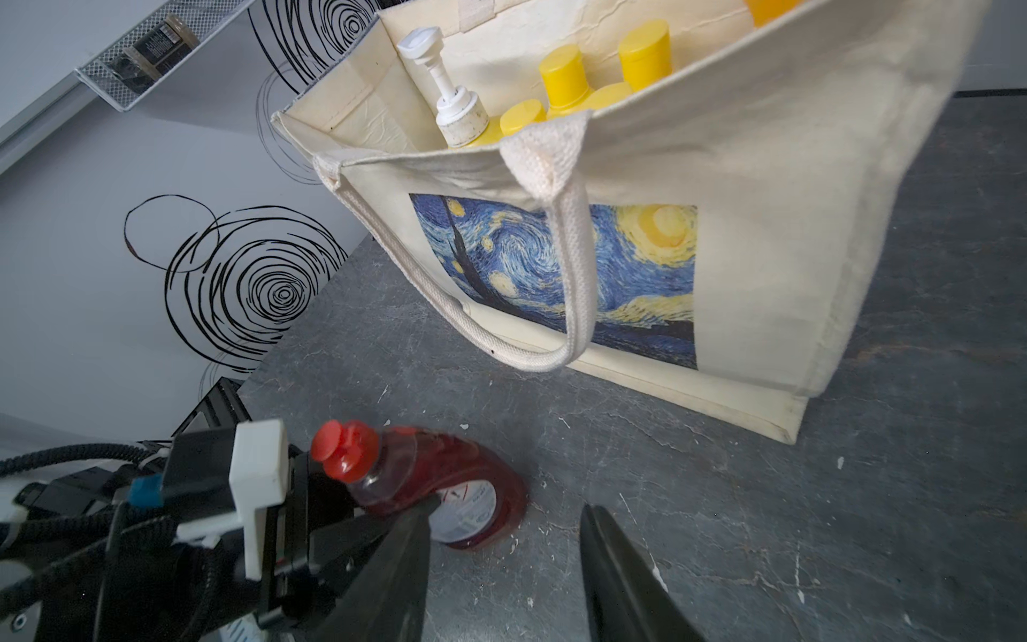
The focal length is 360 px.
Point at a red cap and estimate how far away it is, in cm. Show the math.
Location: (349, 452)
Opposite edges: (318, 430), (371, 466)
Apparent size = sqrt((371 - 318)**2 + (466 - 430)**2) = 64 px
True size ~ 3.4 cm
Distance = focal length * true size / apparent size = 360 * 3.4 / 64 = 19.1 cm
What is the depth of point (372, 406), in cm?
48.5
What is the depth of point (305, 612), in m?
0.211
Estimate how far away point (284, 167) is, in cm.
67.7
